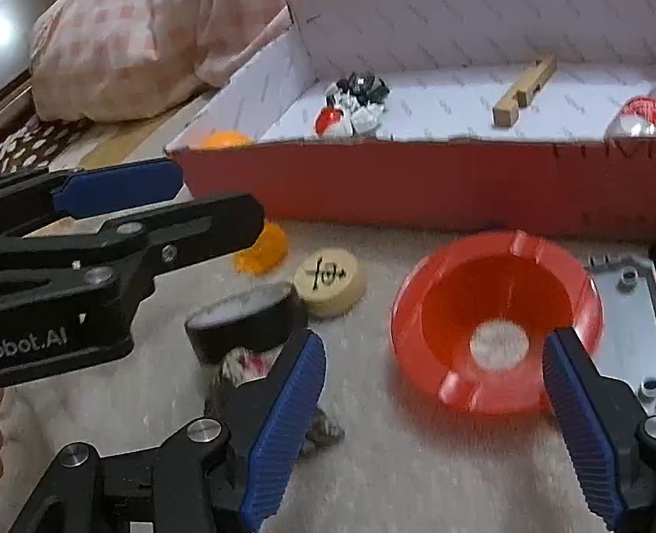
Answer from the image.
Operator: Give a pixel on a black tape roll, and its distance along the optical axis in cm.
Robot: 245,319, 16.5 centimetres
Operator: Locate a grey plate with one point.
Robot: 638,331
Operator: How much depth separates the red cardboard box near 451,185 from the point at 130,130? Answer in cm. Reply in plain English.
Robot: The distance from the camera to the point at 130,130 exceeds that to the red cardboard box near 451,185 by 30.6 centimetres.
Operator: Distance of the red ashtray near 497,319 relative to the point at 456,247? Answer in cm. Reply in plain English.
Robot: The point at 456,247 and the red ashtray near 497,319 sit about 3.2 centimetres from each other.
Operator: Guess how far the point at 528,423 is from the lens. Answer in cm. Reply in plain English.
Robot: Measured from the camera, the point at 528,423 is 13.7 centimetres away.
